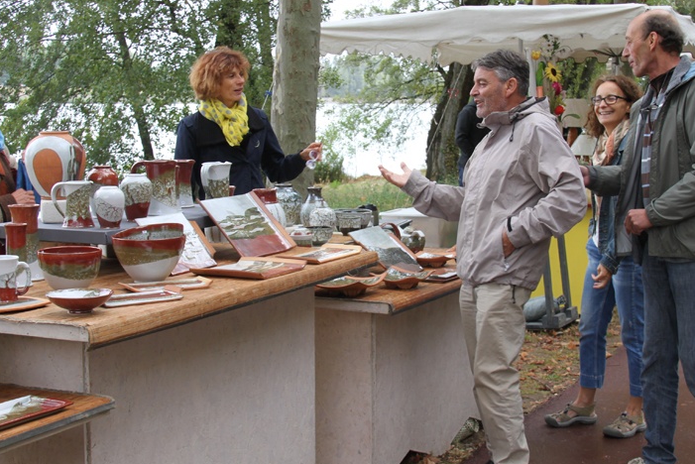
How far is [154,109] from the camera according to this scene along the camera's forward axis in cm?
1433

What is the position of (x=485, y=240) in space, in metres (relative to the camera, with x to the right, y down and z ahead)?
(0.56, 0.03, 3.73)

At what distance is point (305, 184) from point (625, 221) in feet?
11.6

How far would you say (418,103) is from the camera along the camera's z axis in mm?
20089

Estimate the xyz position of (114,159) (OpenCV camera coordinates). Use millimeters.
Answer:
(-3570, -1117, 14300)

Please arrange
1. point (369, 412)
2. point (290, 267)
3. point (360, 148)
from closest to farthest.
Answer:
point (290, 267) → point (369, 412) → point (360, 148)

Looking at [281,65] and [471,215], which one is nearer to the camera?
[471,215]

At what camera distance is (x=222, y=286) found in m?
3.14

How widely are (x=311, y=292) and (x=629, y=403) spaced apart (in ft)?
7.22

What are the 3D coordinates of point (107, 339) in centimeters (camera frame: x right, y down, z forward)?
(-64, 29, 250)

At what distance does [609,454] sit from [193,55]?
11665 mm

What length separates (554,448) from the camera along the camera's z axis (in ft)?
15.6

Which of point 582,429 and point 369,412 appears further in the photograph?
point 582,429

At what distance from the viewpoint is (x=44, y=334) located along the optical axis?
2544 millimetres

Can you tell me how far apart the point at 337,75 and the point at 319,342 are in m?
13.9

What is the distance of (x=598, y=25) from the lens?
6.92 metres

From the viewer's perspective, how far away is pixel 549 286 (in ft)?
23.2

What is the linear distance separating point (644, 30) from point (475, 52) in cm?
537

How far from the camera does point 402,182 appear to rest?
403cm

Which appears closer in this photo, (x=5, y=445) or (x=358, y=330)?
(x=5, y=445)

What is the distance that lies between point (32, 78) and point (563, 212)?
1228 cm

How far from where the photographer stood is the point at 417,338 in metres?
4.43

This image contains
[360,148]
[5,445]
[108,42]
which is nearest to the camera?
[5,445]
